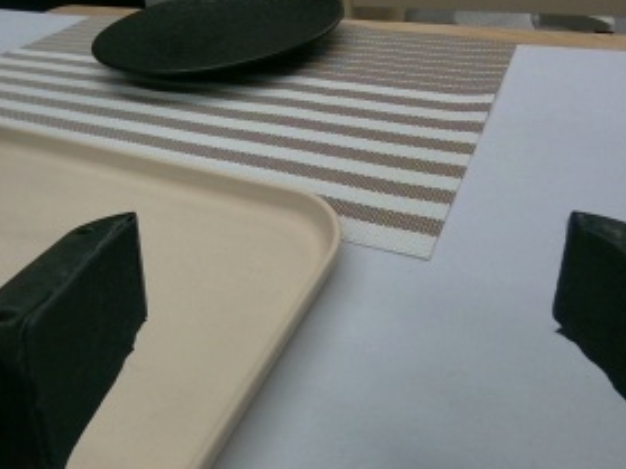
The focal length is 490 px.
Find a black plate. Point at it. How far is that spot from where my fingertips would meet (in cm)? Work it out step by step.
Where the fingertips would meet: pixel (346, 228), depth ≈ 11.2 cm
Black plate: pixel (215, 30), depth ≈ 42.9 cm
Forward = object depth − fingertip depth = 42.9 − 11.2 = 31.7 cm
Right of the fingertips ≈ -9.0 cm
Down from the fingertips ≈ -15.7 cm
Total distance = √(forward² + right² + down²) = √(31.7² + (-9.0)² + (-15.7)²) = 36.5 cm
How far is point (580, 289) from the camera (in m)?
0.091
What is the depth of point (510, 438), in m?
0.140
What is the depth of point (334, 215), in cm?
20.6
